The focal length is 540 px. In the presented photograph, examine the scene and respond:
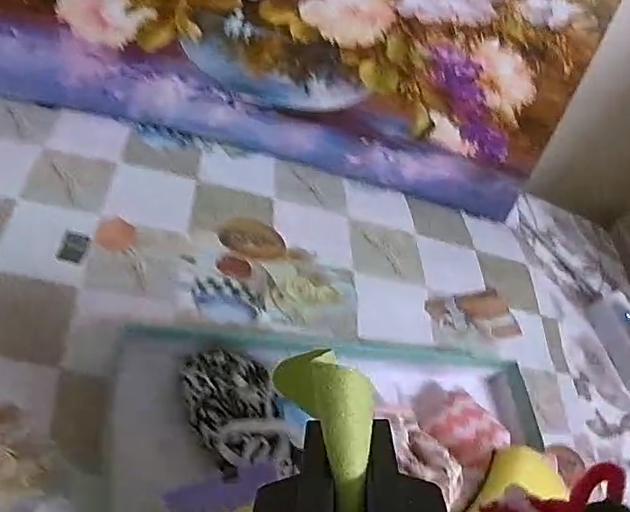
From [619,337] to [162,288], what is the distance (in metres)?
0.437

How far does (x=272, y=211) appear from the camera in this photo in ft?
1.433

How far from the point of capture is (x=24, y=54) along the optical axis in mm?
392

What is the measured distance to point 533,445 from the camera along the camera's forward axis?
1.151 feet

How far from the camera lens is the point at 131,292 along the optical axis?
342 mm

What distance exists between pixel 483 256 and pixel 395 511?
445mm

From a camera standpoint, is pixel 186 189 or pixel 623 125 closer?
pixel 186 189

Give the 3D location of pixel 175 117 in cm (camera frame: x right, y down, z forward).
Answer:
(-12.1, -12.1, 44.8)

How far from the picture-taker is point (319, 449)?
0.101 meters

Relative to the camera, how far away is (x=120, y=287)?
1.120ft

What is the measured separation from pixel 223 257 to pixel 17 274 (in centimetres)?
14.9

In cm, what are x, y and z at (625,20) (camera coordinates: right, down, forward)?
(33.6, -26.8, 48.2)

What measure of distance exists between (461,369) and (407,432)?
10.6 cm

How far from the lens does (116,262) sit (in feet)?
1.153

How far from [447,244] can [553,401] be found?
6.88 inches

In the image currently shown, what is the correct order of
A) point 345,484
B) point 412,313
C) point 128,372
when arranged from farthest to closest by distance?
point 412,313 → point 128,372 → point 345,484

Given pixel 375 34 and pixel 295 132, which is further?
pixel 295 132

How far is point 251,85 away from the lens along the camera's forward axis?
0.441m

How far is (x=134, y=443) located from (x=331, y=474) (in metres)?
0.221

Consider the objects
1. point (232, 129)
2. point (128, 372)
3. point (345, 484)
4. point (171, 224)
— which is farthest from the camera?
point (232, 129)

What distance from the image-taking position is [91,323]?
1.042ft

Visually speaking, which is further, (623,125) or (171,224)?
(623,125)

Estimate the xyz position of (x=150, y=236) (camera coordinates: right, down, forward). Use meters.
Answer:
(-0.119, -0.015, 0.376)
